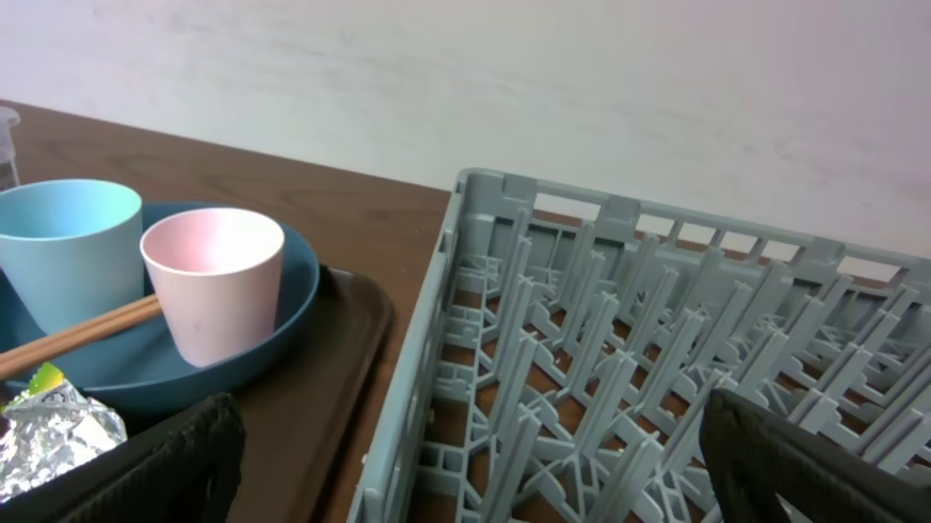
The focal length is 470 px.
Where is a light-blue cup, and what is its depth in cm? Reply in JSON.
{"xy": [73, 266], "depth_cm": 25.6}
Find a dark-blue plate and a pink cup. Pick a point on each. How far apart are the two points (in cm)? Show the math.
Dark-blue plate: at (131, 371), depth: about 28.3 cm
Pink cup: at (211, 247), depth: about 30.3 cm
Offset across the image: about 8.5 cm
Depth offset = 30.3 - 28.3 = 2.0 cm
Straight-line distance = sqrt(offset across the image^2 + depth offset^2) = sqrt(8.5^2 + 2.0^2) = 8.7 cm
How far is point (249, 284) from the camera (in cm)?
25.7
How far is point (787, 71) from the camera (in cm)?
50.3
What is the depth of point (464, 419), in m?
0.292
